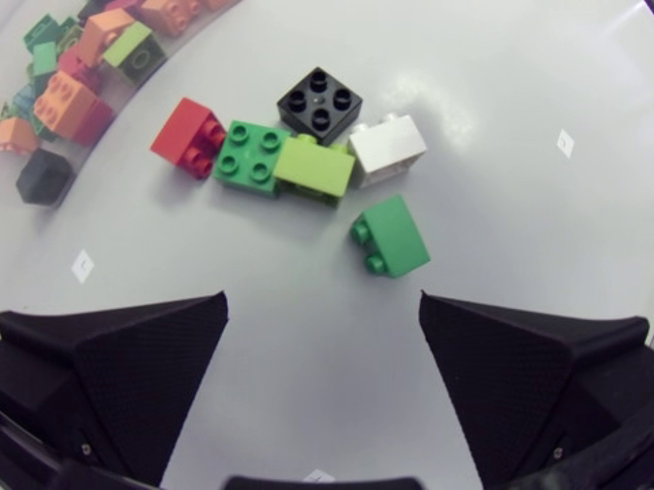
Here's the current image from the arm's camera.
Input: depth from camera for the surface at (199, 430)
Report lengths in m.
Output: 0.151m
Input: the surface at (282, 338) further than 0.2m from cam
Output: no
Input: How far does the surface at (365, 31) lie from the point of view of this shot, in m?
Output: 0.165m
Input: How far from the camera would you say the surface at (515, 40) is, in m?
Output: 0.169m
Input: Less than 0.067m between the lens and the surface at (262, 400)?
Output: no
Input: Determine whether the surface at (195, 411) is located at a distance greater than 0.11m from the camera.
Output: yes
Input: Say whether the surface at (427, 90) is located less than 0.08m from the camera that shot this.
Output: no
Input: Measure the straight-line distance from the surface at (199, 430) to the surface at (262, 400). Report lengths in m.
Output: 0.049m
